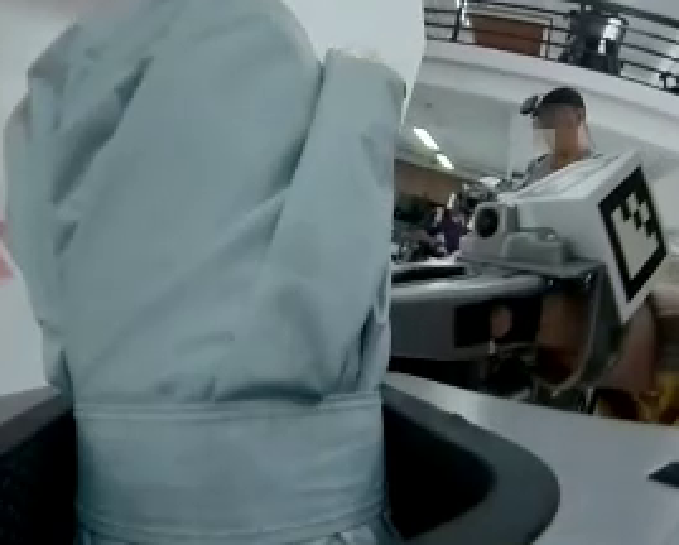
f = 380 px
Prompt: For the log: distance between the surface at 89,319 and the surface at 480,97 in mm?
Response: About 4333 mm

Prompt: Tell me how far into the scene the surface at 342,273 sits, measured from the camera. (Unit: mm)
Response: About 91 mm

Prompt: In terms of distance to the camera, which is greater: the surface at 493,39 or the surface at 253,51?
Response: The surface at 493,39

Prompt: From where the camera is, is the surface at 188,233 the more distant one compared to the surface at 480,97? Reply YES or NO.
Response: NO

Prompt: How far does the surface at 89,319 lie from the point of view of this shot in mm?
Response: About 77 mm

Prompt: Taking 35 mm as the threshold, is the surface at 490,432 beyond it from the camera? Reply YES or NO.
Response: YES

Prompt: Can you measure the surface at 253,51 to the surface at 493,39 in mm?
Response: About 4664 mm

